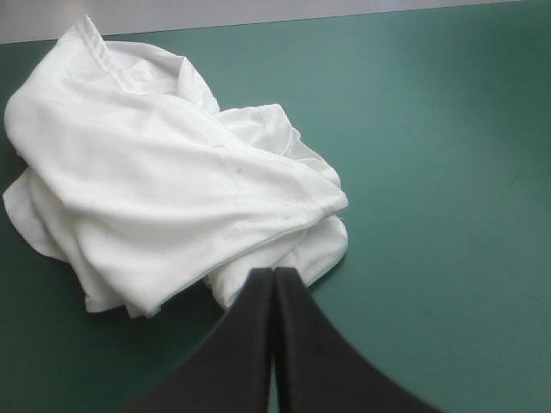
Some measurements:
does the gripper need to shift right to line up with the T-shirt at <164, 181>
(1) Yes
(2) No
Answer:
2
gripper pushed 10 cm where it points... still short of the T-shirt at <164, 181>?
(1) Yes
(2) No
Answer:
1
